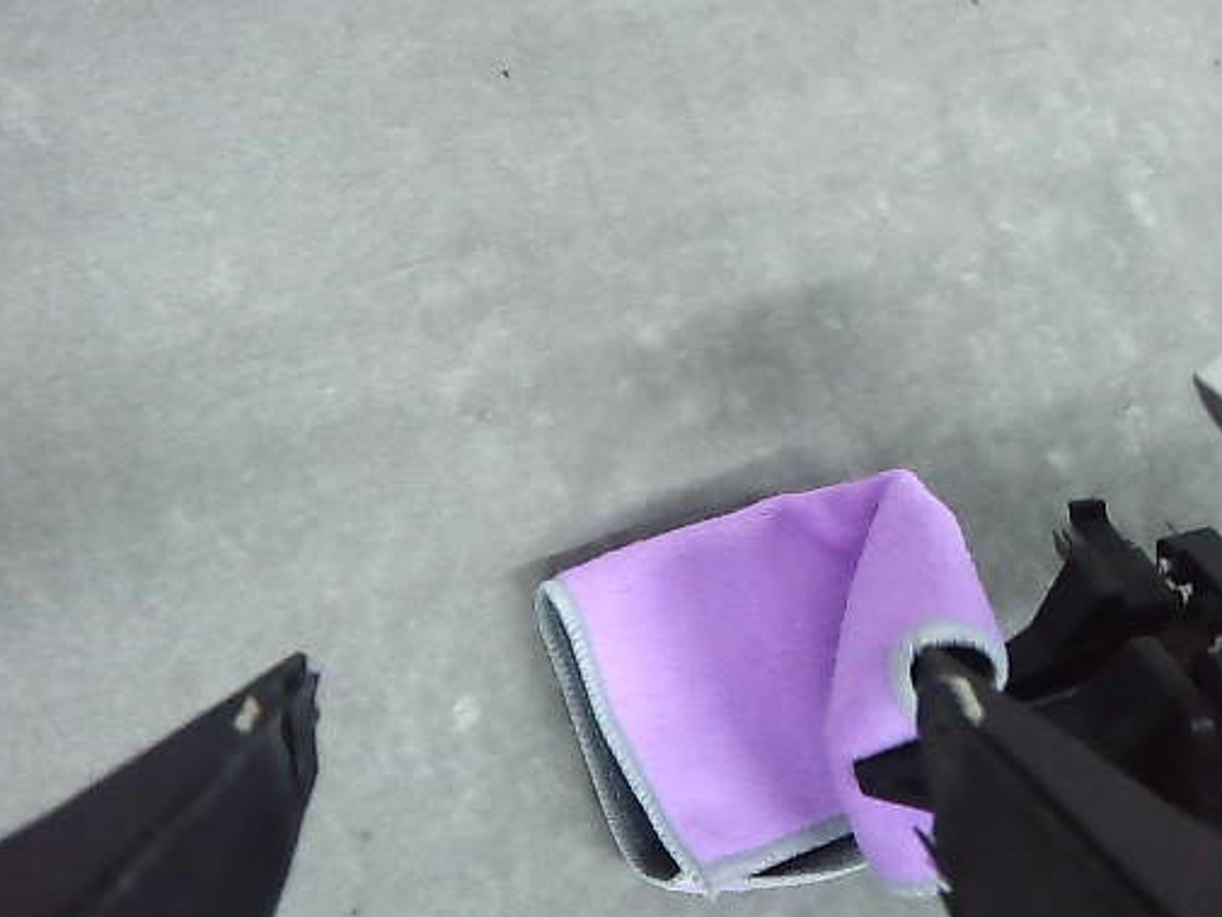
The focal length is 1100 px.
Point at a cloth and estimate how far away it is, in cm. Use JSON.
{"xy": [736, 649], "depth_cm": 34.7}
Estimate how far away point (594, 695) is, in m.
0.329
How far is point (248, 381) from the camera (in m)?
0.346
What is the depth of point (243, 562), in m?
0.330
